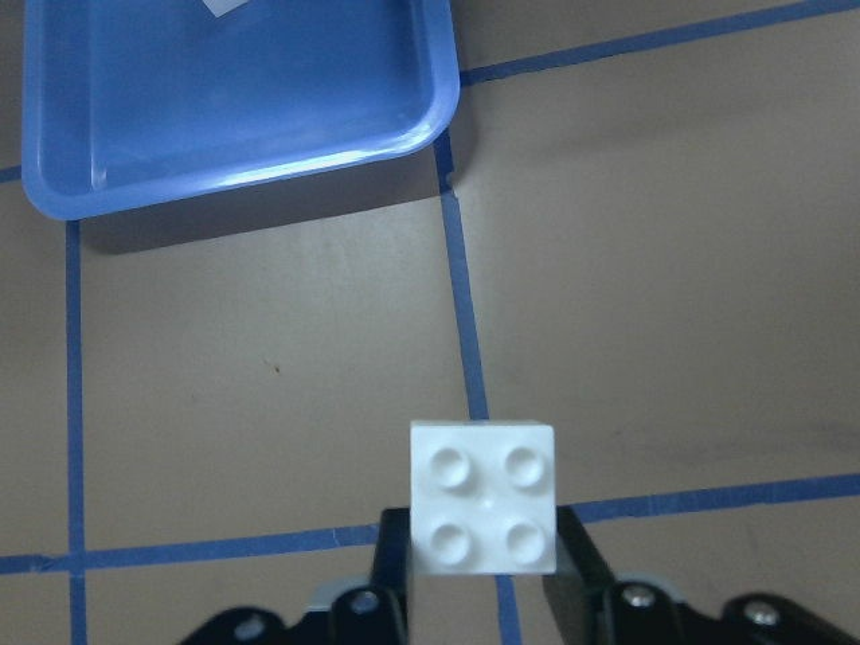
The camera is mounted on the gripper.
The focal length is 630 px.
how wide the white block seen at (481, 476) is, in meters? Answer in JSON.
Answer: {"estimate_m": 0.031}
